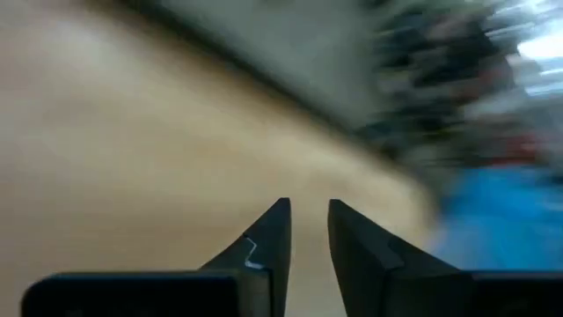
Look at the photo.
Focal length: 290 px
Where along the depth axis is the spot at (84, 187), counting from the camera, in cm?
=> Somewhere near 13.3 centimetres.
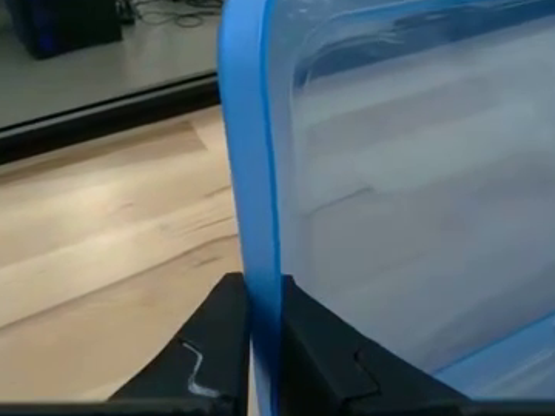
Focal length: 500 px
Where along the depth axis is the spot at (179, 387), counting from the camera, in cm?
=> Somewhere near 5.9 centimetres.
